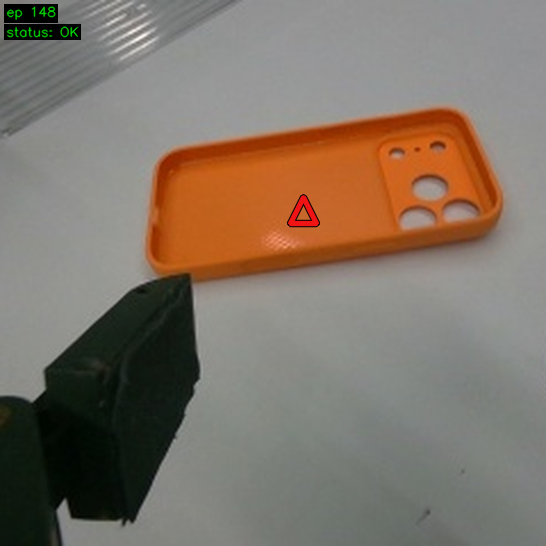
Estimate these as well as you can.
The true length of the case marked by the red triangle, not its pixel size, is 155 millimeters.
